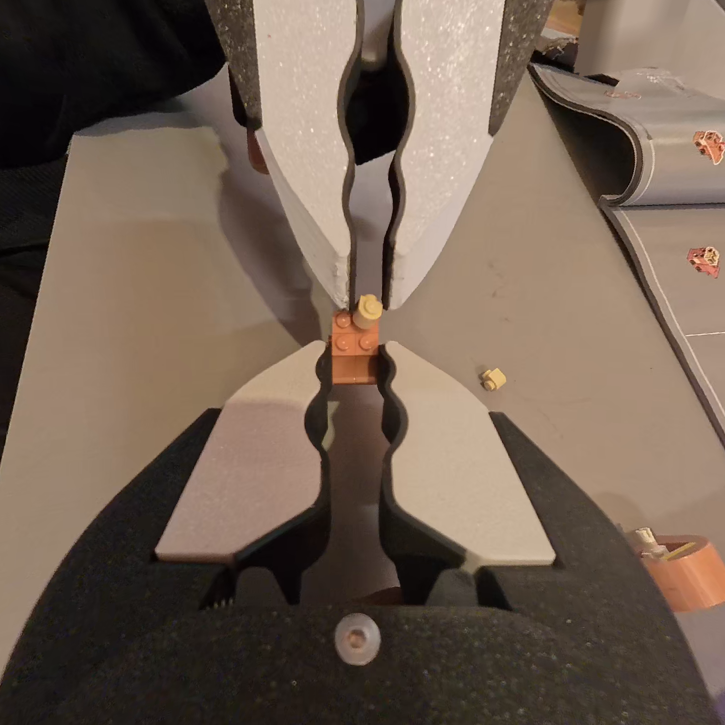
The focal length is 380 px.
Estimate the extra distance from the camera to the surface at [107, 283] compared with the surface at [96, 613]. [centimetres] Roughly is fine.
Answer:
Around 13 centimetres deeper.
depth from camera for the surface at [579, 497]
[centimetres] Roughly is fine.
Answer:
Approximately 7 centimetres.
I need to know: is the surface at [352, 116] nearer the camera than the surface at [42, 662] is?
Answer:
Nope
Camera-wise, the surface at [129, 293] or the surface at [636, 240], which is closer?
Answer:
The surface at [129, 293].
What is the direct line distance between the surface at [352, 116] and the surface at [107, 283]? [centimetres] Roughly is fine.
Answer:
They're about 14 centimetres apart.
